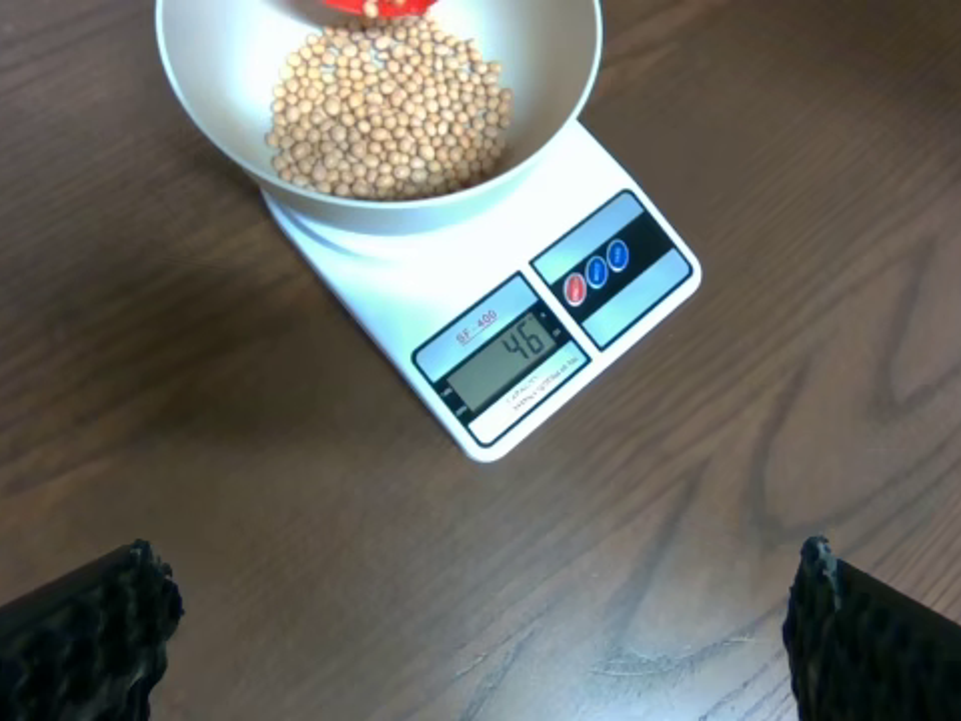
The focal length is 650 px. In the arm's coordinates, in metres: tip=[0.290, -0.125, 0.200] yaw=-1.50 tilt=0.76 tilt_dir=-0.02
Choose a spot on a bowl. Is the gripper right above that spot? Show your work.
Bowl: at (227, 39)
Spot straight below the gripper: (441, 570)
Gap right in the picture ≈ -0.099 m
Gap up in the picture ≈ 0.211 m
Picture right, in the arm's axes = (cos(yaw), sin(yaw)) = (cos(-1.50), sin(-1.50)) = (0.071, -0.997)
Picture up, in the arm's axes = (-sin(yaw), cos(yaw)) = (0.997, 0.071)
Move = gap right · picture right + gap up · picture up = -0.099 · (0.071, -0.997) + 0.211 · (0.997, 0.071) = (0.203, 0.114) m
Target = tip + move = (0.290, -0.125) + (0.203, 0.114) = (0.493, -0.011) m
Length of the move = √(0.203² + 0.114²) = 0.233 m
Lined up (within 0.02 m)? 0.233 ≥ 0.02, so no
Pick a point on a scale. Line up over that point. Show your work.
Scale: at (507, 301)
Spot straight below the gripper: (441, 570)
Gap right in the picture ≈ 0.026 m
Gap up in the picture ≈ 0.120 m
Picture right, in the arm's axes = (cos(yaw), sin(yaw)) = (cos(-1.50), sin(-1.50)) = (0.071, -0.997)
Picture up, in the arm's axes = (-sin(yaw), cos(yaw)) = (0.997, 0.071)
Move = gap right · picture right + gap up · picture up = 0.026 · (0.071, -0.997) + 0.120 · (0.997, 0.071) = (0.121, -0.017) m
Target = tip + move = (0.290, -0.125) + (0.121, -0.017) = (0.411, -0.142) m
Length of the move = √(0.121² + (-0.017)²) = 0.122 m
Lined up already (within 0.02 m)? 0.122 ≥ 0.02, so no
